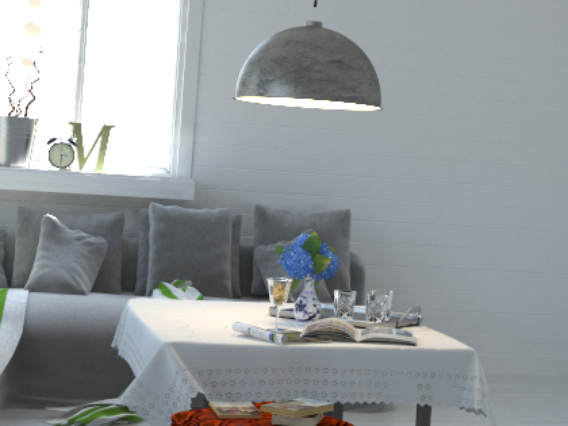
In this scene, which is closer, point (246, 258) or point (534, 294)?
point (246, 258)

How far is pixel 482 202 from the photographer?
8.26 m

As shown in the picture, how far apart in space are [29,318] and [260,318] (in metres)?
1.98

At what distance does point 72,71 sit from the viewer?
7.79m

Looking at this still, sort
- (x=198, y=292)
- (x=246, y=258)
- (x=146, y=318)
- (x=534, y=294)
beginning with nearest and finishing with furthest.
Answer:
(x=146, y=318)
(x=198, y=292)
(x=246, y=258)
(x=534, y=294)

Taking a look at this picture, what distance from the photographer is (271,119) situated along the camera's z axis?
797cm

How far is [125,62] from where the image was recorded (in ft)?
25.8

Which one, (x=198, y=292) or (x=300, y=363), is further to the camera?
(x=198, y=292)

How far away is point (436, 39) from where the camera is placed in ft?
26.7

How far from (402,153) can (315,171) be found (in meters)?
0.61

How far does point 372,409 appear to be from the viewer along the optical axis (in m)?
6.72

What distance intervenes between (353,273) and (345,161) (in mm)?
839

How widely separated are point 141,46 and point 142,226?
1235mm

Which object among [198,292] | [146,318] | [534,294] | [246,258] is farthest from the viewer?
[534,294]

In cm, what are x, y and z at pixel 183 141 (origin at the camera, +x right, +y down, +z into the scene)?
(-65, -47, 786)

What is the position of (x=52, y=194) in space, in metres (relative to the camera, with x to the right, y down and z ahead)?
(-1.45, -0.12, 7.74)

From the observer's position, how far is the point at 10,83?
7385 mm

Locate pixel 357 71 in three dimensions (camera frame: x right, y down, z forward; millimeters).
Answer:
(283, -546, 4588)

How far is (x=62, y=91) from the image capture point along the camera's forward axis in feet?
25.6

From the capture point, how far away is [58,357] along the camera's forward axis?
6.41m

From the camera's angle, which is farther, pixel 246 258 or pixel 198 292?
pixel 246 258

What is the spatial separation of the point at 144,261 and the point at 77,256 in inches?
17.9

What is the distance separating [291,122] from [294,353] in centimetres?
399
